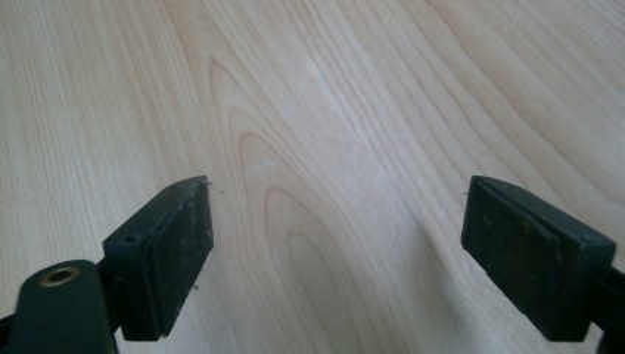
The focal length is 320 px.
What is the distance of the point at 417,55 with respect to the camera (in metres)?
0.15

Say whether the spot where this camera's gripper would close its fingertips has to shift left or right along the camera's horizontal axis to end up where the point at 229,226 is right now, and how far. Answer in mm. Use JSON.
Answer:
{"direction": "left", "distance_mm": 43}

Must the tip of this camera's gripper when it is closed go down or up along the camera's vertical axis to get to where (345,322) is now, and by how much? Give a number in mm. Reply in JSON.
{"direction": "down", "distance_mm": 44}

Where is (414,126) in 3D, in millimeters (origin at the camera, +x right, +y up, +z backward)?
(45, 22, -139)

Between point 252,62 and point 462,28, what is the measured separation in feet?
0.34

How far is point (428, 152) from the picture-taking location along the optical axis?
13.4 cm

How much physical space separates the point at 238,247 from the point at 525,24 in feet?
0.55

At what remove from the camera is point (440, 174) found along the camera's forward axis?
0.13 m

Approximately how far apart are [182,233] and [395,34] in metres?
0.14

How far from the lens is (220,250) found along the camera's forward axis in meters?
0.13

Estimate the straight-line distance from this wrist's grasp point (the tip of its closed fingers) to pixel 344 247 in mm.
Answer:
23

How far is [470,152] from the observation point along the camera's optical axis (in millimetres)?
132

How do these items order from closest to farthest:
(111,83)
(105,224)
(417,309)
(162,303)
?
(162,303)
(417,309)
(105,224)
(111,83)

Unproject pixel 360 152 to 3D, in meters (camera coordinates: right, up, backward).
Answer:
(0.021, 0.011, -0.137)

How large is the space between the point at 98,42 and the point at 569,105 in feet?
0.77

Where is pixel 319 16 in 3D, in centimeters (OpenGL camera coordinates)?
(0.4, 8.3, -16.4)

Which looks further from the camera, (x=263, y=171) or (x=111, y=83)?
(x=111, y=83)

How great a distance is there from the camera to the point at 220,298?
12.3cm

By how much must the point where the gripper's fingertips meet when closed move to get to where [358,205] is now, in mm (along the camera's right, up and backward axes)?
(10, -3, -17)

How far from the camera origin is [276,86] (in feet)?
0.50

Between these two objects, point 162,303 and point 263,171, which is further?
point 263,171

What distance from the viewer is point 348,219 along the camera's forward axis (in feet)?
0.42

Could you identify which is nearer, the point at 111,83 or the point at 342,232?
the point at 342,232

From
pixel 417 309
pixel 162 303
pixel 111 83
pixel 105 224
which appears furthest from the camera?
pixel 111 83

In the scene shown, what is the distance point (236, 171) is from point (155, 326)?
0.262ft

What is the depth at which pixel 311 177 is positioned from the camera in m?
0.14

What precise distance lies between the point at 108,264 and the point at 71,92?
0.14 meters
